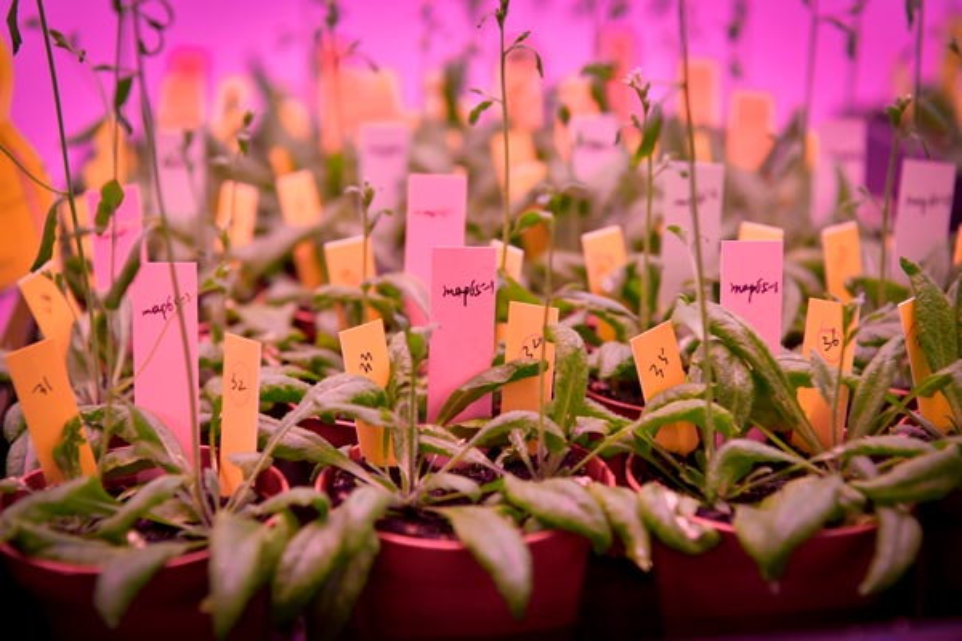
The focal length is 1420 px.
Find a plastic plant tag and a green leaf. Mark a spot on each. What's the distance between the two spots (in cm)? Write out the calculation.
Plastic plant tag: at (167, 346), depth ≈ 46.7 cm
Green leaf: at (236, 566), depth ≈ 38.8 cm
Gap in the image plane ≈ 6.9 cm
Depth gap = 46.7 − 38.8 = 7.9 cm
Distance = √(gap in the image plane² + depth gap²) = √(6.9² + 7.9²) = 10.5 cm
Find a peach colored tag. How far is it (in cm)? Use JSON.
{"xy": [238, 406], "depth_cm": 45.3}
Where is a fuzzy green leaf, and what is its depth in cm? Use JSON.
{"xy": [496, 552], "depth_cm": 39.4}
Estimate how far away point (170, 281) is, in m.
0.469
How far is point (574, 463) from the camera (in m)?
0.475
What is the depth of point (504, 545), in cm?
39.6
